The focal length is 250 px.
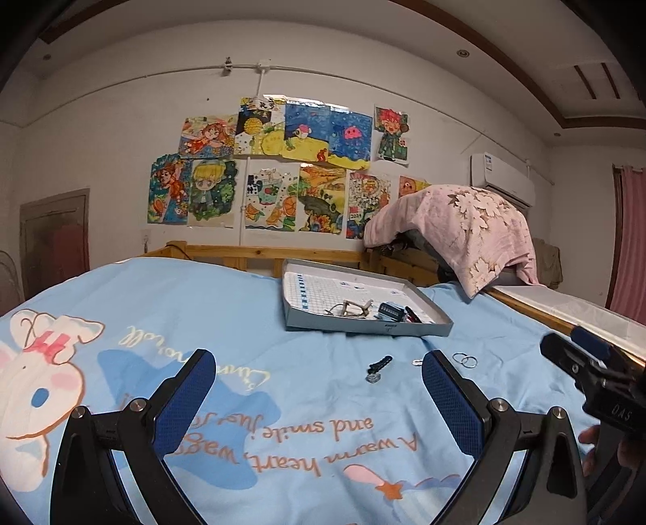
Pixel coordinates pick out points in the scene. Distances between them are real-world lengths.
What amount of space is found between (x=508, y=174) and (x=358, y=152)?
1.195 m

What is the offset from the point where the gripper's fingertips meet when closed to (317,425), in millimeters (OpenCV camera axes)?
(-2, 115, 98)

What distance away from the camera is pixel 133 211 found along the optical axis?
1.036 meters

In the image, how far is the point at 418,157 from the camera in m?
1.332

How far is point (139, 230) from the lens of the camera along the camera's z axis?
3.519 feet

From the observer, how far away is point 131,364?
0.193 metres

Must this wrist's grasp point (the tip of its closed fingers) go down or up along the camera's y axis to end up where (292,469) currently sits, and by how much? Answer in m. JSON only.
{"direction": "down", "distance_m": 0.129}

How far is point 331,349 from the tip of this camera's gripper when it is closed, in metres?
0.264

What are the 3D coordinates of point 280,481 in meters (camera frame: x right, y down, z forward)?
(-0.031, 0.161, 0.151)

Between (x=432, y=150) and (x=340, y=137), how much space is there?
64.2 centimetres

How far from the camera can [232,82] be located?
38.68 inches

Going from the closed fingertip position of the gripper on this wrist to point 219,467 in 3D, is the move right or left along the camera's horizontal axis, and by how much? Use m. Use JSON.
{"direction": "left", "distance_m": 0.077}

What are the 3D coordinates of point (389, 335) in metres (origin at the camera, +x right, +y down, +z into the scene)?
(0.131, 0.100, 0.443)

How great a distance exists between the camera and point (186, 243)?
1.148m

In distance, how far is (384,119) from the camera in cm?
122.6

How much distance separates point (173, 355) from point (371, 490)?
0.253m

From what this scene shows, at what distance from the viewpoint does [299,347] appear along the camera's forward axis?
36.7cm

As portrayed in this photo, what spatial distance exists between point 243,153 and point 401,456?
1.330m

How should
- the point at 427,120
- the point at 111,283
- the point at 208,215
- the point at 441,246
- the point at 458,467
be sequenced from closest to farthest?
the point at 458,467, the point at 111,283, the point at 441,246, the point at 208,215, the point at 427,120

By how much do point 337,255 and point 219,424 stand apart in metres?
1.178

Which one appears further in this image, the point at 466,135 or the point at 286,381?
the point at 466,135

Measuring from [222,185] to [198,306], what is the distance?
996 millimetres

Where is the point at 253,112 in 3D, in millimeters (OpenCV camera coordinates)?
(-349, -902, 1066)

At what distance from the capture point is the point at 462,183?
4.763 ft

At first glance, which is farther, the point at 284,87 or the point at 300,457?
the point at 284,87

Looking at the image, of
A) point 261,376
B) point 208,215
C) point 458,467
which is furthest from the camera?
point 208,215

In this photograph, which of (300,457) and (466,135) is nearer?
(300,457)
